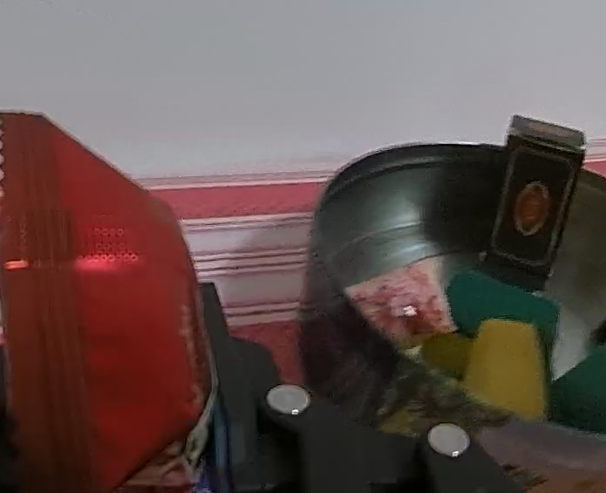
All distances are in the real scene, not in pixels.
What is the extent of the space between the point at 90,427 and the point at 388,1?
44.8 centimetres

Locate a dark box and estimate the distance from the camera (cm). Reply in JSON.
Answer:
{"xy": [534, 209], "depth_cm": 32.6}

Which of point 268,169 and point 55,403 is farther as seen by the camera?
point 268,169

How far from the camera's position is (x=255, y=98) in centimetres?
43.3

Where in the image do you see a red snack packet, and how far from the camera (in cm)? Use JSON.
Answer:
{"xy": [103, 310], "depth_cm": 7.7}

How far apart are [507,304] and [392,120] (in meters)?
0.294

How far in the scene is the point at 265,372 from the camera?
99mm

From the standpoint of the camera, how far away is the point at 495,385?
0.193 m

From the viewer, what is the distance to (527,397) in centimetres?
18.8

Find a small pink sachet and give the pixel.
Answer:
(399, 305)

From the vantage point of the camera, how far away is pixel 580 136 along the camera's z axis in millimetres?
316

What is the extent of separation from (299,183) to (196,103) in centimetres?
10.5

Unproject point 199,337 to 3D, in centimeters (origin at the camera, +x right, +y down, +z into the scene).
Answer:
(-1.7, 1.6, 9.2)

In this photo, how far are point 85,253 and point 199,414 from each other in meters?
0.033

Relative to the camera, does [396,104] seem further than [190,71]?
Yes

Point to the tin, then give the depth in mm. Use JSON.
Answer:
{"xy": [364, 231], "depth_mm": 324}

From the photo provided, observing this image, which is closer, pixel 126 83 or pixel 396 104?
pixel 126 83

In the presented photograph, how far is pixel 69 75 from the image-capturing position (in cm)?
35.9

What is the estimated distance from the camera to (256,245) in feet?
1.132

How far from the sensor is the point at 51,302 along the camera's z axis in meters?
0.073

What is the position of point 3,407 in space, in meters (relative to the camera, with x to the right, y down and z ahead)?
(-0.047, 0.028, 0.076)
